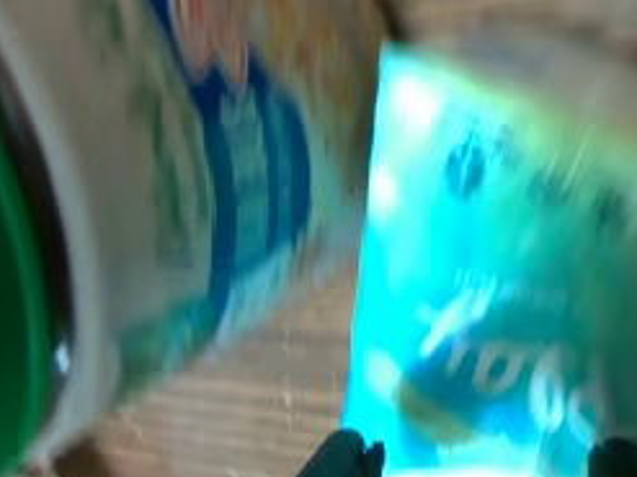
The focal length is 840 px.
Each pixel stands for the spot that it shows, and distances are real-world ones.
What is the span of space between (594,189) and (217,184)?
0.039 m

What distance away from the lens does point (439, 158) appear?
9.3 centimetres

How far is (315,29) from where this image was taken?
0.342 feet

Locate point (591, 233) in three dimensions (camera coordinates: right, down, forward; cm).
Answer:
(2.9, 0.0, 8.6)

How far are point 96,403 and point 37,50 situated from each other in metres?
0.036

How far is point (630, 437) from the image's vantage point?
3.54 inches

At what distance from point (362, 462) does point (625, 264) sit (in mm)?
34

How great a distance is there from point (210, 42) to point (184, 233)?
2.0 cm

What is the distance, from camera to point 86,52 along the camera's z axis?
81mm

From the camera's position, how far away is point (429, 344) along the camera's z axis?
3.86 inches

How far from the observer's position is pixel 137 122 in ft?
0.274

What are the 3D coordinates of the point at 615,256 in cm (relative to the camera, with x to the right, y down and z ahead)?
(3.2, 0.2, 8.5)

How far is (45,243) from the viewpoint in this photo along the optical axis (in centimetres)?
7.8

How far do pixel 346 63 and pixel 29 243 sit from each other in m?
0.047

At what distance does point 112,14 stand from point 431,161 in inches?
1.40

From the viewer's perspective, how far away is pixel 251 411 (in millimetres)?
171

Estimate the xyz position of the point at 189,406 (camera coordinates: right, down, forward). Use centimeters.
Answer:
(-2.4, 3.4, 18.2)

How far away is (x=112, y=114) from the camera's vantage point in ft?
0.268
